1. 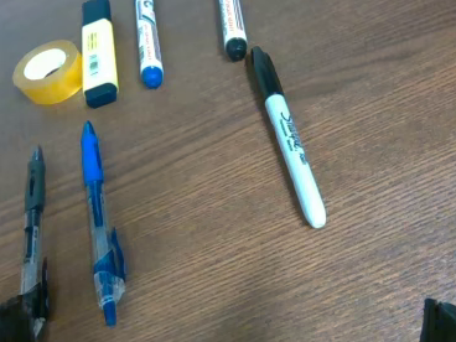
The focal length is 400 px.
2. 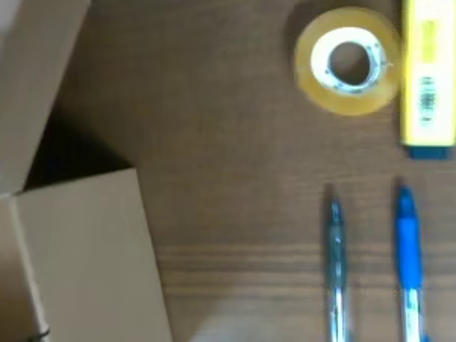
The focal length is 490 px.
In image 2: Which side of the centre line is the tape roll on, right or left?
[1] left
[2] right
2
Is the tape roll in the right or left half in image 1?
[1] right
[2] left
2
